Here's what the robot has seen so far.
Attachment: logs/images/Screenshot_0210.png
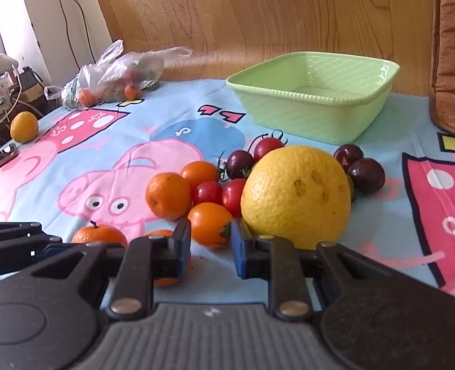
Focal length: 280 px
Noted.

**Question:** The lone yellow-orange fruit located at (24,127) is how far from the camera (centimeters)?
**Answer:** 44.5

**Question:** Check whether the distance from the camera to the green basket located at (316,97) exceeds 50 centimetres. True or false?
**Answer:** false

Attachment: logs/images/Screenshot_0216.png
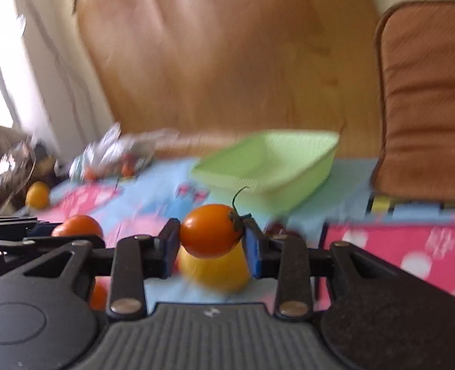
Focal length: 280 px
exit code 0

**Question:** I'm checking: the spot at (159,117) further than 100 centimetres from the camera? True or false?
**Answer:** false

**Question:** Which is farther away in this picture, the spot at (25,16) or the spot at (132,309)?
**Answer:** spot at (25,16)

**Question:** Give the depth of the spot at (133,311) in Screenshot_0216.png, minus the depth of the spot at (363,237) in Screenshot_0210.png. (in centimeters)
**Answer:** -11.4

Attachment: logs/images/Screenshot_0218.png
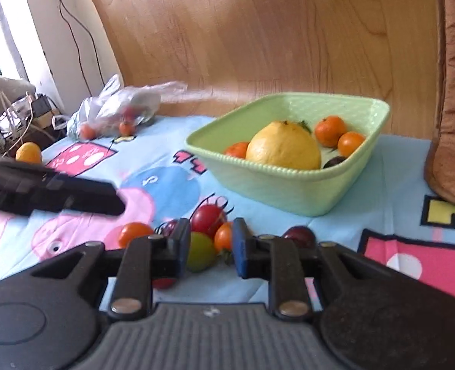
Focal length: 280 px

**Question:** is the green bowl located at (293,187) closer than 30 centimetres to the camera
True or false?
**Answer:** true

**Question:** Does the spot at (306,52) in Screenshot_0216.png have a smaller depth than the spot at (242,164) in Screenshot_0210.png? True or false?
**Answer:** false

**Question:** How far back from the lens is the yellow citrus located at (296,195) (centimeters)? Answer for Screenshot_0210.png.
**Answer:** 14.5

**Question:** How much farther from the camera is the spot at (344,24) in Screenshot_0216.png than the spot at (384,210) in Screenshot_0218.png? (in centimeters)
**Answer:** 14.5

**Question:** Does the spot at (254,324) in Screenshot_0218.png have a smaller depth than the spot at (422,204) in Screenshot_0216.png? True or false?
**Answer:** true

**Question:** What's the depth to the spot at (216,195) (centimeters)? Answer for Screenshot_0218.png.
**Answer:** 28.2

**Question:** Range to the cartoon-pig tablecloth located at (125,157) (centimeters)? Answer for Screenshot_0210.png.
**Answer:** 32.2

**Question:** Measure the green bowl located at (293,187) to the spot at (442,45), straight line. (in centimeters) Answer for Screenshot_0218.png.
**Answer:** 25.4

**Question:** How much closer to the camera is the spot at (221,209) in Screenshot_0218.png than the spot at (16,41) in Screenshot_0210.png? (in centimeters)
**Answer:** 45.4

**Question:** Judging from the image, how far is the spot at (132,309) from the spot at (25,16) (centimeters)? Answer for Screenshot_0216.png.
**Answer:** 103.6

